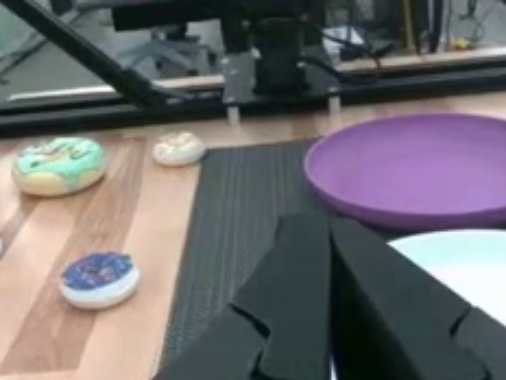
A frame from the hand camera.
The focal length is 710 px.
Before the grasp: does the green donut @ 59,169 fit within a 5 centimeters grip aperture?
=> No
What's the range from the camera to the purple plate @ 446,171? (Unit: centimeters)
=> 55.9 centimeters
